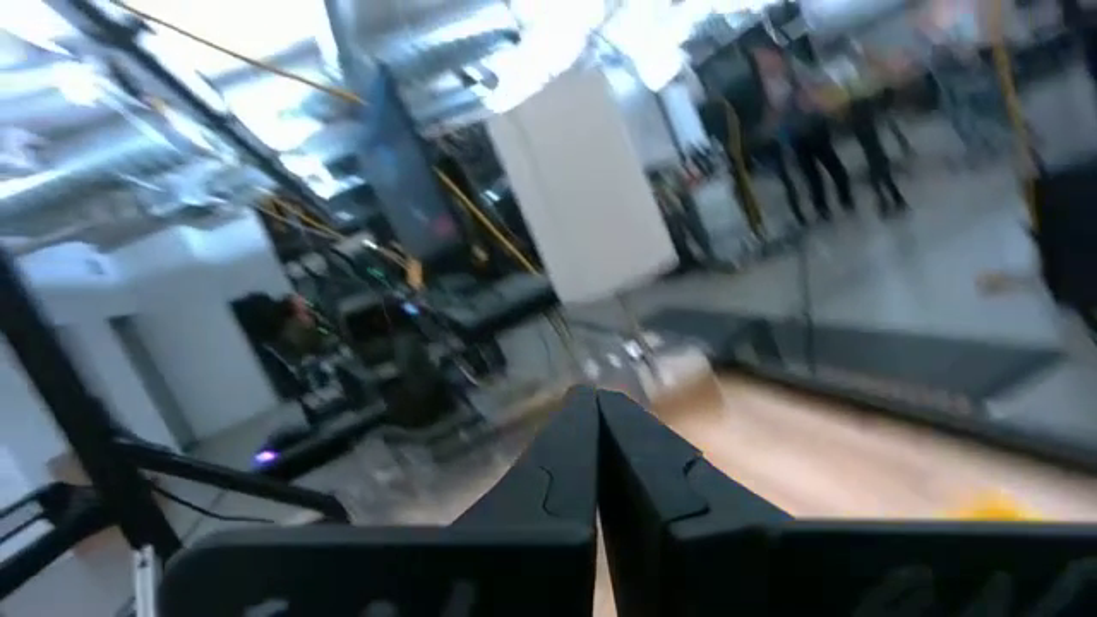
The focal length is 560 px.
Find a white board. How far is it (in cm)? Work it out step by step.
Location: (590, 172)
Edges: (540, 89), (626, 290)
Apparent size = √((626 − 540)² + (290 − 89)²) = 219 px
Real size ≈ 24.1 cm
Distance from the camera = focal length × real size / apparent size = 560 × 24.1 / 219 = 61.6 cm
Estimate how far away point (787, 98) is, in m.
3.754
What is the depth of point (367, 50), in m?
3.430
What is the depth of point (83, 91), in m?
3.301
